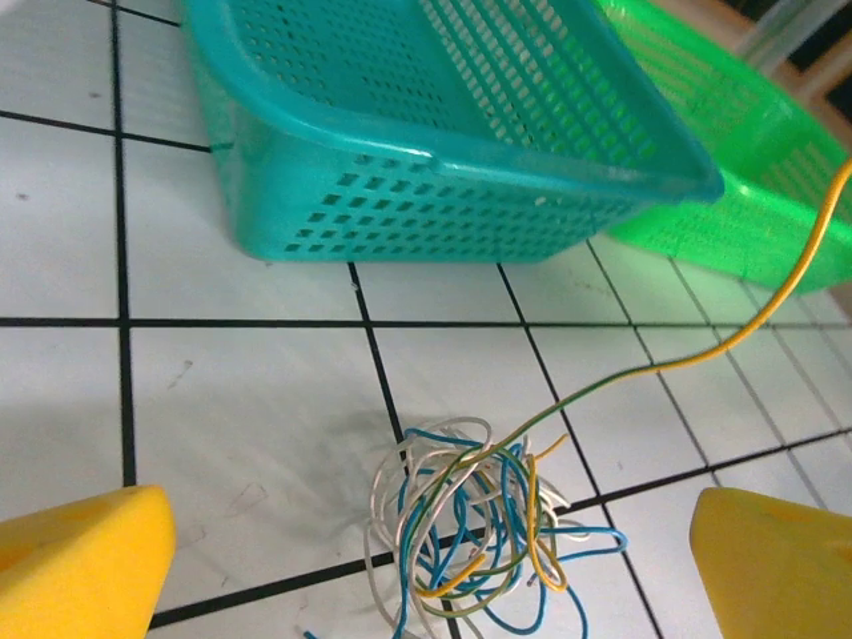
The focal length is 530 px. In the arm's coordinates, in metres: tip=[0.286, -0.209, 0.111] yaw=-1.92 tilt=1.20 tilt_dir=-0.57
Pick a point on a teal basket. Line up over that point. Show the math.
Teal basket: pixel (400, 213)
Going straight down, the gripper lands at: (268, 613)
Offset right in the picture: about 0.010 m
Offset up in the picture: about 0.136 m
Picture right, in the arm's axes = (cos(yaw), sin(yaw)) = (cos(-1.92), sin(-1.92)) = (-0.342, -0.940)
Picture up, in the arm's axes = (-sin(yaw), cos(yaw)) = (0.940, -0.342)
Move = offset right * picture right + offset up * picture up = 0.010 * (-0.342, -0.940) + 0.136 * (0.940, -0.342) = (0.124, -0.056) m
Goal = tip + move = (0.286, -0.209) + (0.124, -0.056) = (0.410, -0.265) m
Length of the move = sqrt(0.124^2 + (-0.056)^2) = 0.136 m
Already lined up (within 0.02 m)? 0.136 >= 0.02, so no
